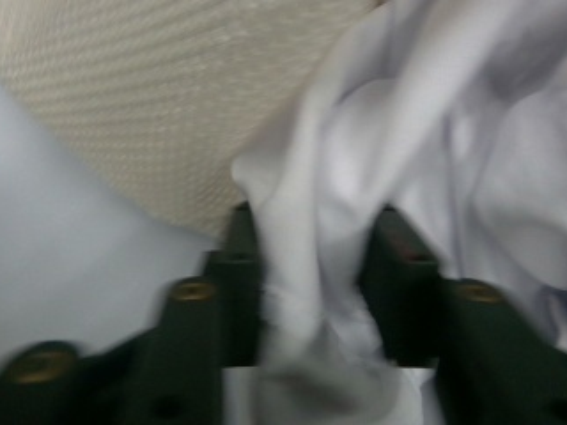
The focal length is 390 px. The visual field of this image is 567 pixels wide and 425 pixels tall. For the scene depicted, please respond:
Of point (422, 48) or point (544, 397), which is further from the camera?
point (422, 48)

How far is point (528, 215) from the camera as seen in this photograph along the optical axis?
0.394 feet

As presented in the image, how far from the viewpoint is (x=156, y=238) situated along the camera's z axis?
0.155 meters

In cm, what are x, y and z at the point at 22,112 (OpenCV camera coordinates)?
(-10.8, -4.1, 15.5)

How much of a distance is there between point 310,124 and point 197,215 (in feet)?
0.253

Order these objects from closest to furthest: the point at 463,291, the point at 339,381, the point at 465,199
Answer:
the point at 463,291
the point at 339,381
the point at 465,199

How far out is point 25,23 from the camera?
0.153 metres

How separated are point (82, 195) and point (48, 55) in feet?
0.193

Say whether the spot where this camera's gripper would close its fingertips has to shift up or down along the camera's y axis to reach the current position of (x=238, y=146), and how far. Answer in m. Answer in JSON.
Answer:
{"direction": "up", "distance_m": 0.033}

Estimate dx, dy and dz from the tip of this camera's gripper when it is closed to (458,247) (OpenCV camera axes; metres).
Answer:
(0.054, 0.004, 0.021)

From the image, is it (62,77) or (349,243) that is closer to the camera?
(349,243)

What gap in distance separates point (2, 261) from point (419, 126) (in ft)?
0.517

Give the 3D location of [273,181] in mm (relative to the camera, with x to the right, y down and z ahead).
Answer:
(-2, -7, 93)

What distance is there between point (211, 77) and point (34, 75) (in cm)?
7.4

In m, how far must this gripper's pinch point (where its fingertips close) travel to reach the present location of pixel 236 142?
0.053

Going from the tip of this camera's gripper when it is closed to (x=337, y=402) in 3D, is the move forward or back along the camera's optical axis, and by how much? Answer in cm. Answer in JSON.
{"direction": "back", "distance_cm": 2.2}

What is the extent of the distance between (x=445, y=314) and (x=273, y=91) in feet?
0.348

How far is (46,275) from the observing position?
148 mm

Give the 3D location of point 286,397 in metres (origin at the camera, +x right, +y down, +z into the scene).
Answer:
(0.001, 0.044, 0.091)

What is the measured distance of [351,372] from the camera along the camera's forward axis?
3.66 inches

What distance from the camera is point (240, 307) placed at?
0.265ft

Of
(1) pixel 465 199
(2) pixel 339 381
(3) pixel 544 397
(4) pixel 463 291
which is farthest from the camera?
(1) pixel 465 199

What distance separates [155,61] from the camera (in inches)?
5.78

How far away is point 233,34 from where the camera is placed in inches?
5.64

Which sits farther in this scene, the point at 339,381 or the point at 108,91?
the point at 108,91

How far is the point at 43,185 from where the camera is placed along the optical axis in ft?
0.499
